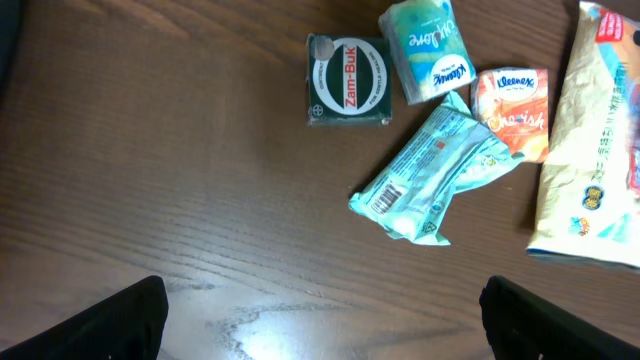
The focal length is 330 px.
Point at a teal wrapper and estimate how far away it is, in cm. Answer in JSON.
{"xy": [454, 158], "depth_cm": 24.1}
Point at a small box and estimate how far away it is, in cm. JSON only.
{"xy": [350, 60], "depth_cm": 23.8}
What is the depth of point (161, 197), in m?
0.246
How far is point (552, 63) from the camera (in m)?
0.289
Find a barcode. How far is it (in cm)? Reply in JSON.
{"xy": [392, 194], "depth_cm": 24.4}
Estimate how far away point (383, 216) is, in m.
0.243
